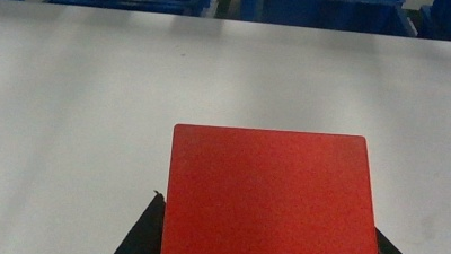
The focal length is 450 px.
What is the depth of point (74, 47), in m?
0.47
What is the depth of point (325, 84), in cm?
43.1
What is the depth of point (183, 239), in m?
0.07
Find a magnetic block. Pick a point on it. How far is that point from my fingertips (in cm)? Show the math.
Where the fingertips would meet: pixel (249, 212), depth ≈ 10.1 cm
Magnetic block: pixel (266, 236), depth ≈ 7.4 cm
Forward = object depth − fingertip depth = 7.4 − 10.1 = -2.7 cm
Right of the fingertips ≈ 0.0 cm
Down from the fingertips ≈ -0.2 cm
Distance = √(forward² + right² + down²) = √((-2.7)² + 0.0² + (-0.2)²) = 2.7 cm
